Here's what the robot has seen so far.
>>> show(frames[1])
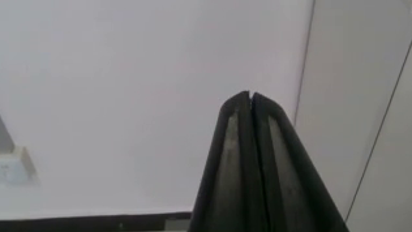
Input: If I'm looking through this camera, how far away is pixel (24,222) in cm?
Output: 103.4cm.
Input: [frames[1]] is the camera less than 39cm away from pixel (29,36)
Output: No.
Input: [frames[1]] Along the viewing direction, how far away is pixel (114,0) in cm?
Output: 64.6cm.
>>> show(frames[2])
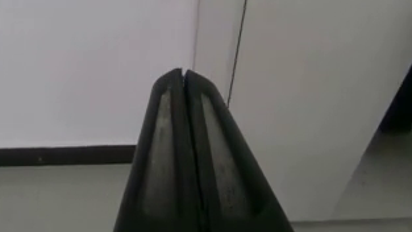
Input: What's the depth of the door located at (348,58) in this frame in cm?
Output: 61.1cm.
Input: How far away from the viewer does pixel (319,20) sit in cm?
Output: 55.3cm.
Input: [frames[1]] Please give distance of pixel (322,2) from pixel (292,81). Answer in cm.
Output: 18.5cm.
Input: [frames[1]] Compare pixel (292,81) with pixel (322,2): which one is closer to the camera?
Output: Pixel (322,2).
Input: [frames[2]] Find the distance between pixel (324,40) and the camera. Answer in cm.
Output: 57.9cm.
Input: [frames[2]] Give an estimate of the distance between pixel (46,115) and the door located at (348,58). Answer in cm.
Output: 70.7cm.
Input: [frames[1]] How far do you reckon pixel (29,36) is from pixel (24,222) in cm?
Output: 54.4cm.
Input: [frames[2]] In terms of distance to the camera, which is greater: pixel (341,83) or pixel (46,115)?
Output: Pixel (46,115).
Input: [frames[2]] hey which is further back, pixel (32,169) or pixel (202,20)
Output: Pixel (32,169).
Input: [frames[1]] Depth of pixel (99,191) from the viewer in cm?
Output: 96.6cm.
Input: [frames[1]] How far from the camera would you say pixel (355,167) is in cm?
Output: 49.5cm.
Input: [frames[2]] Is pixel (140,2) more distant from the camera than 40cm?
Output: Yes.
